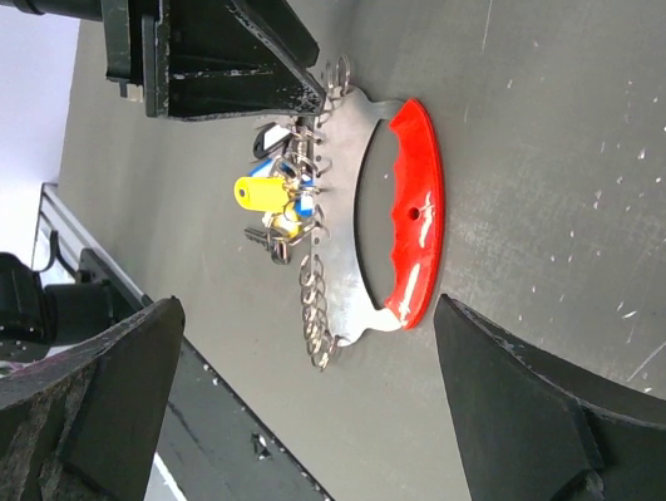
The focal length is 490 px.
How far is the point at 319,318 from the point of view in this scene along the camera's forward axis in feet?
1.007

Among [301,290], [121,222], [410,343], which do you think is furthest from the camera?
[121,222]

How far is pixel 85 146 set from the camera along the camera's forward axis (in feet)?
1.949

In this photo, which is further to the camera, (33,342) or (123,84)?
(33,342)

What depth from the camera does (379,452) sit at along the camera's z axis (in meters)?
0.275

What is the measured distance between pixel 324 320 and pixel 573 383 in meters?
0.223

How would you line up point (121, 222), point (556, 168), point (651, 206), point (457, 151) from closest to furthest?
1. point (651, 206)
2. point (556, 168)
3. point (457, 151)
4. point (121, 222)

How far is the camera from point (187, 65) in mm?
217

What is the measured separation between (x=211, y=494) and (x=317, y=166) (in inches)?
10.62

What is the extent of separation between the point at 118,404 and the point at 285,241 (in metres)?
0.228

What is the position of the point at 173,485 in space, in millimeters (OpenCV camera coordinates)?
(-139, 205, 426)

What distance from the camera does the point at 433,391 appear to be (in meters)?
0.250

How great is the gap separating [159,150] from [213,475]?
288 mm

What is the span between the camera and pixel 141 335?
0.114 m

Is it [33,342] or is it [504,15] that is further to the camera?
[33,342]

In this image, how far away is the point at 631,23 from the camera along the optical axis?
0.188m

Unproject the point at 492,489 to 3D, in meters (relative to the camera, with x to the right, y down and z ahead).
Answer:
(0.034, 0.051, 0.105)

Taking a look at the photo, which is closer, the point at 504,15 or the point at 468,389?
the point at 468,389

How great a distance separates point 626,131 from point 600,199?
27mm

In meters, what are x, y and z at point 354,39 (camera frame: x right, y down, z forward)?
(0.012, -0.124, 0.286)

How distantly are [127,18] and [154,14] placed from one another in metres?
0.011

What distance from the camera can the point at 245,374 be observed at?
36.2cm

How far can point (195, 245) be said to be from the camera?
1.348 feet
